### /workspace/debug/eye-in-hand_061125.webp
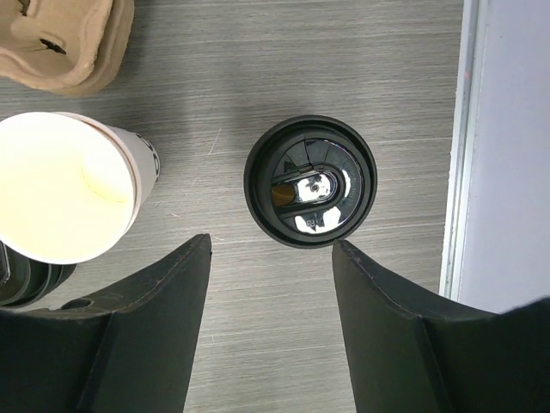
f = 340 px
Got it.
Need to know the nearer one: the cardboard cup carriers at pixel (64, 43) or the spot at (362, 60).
The cardboard cup carriers at pixel (64, 43).
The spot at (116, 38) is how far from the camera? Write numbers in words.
Twenty-four centimetres.
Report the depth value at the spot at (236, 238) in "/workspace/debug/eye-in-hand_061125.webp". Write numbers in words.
Thirty-four centimetres.
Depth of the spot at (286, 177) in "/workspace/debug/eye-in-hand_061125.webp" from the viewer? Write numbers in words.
Twenty-one centimetres.
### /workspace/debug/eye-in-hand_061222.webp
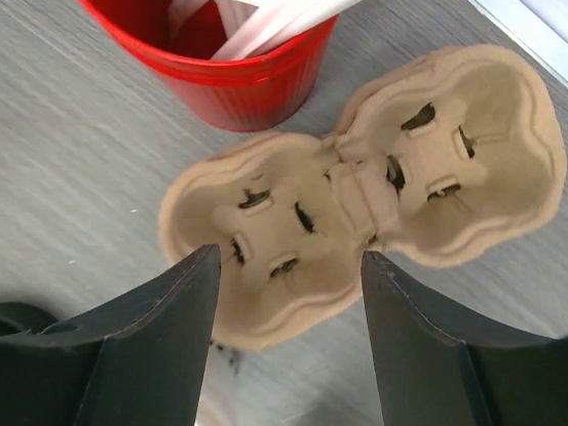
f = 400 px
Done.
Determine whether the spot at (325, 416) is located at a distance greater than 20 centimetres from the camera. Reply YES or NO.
YES.
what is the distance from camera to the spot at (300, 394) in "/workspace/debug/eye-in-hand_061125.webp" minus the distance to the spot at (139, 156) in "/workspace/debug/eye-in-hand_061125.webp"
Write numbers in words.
Sixteen centimetres.
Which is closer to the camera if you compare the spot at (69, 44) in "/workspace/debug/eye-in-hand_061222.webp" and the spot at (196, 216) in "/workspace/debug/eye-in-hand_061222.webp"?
The spot at (196, 216) in "/workspace/debug/eye-in-hand_061222.webp".
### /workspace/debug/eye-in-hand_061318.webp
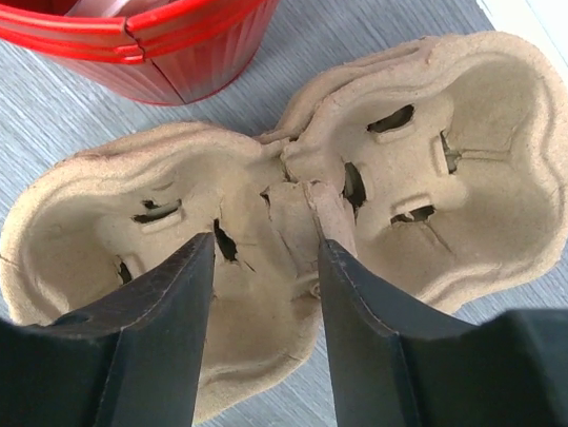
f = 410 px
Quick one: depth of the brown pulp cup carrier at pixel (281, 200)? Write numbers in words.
Fourteen centimetres.
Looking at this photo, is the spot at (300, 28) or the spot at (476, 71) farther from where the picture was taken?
The spot at (300, 28).
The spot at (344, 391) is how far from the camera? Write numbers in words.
Ten centimetres.
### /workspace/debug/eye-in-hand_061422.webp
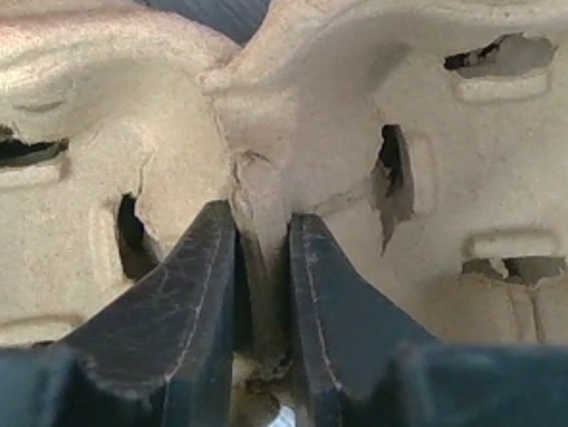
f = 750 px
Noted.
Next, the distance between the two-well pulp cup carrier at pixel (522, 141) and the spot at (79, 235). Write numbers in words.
Ten centimetres.
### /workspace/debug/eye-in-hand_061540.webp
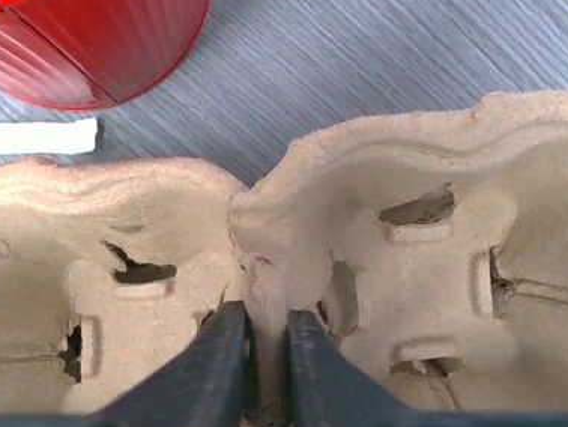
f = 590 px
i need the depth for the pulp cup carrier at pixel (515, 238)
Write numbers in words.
Seventeen centimetres.
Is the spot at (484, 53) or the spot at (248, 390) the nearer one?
The spot at (248, 390).
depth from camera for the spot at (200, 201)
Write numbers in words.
Fifteen centimetres.
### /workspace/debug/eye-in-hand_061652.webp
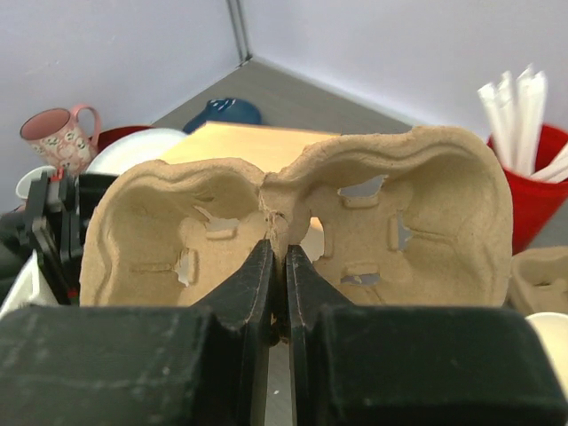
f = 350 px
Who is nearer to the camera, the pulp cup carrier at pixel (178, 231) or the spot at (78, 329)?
The spot at (78, 329).
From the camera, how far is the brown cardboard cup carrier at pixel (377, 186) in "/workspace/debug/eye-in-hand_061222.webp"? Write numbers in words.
Twenty-one centimetres.
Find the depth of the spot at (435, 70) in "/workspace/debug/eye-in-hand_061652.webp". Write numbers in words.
Sixty centimetres.
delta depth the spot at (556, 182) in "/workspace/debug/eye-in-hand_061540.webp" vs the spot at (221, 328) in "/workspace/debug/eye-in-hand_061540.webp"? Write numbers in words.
Three centimetres.
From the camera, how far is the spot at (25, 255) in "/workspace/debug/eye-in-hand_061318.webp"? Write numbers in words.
Fifteen centimetres.
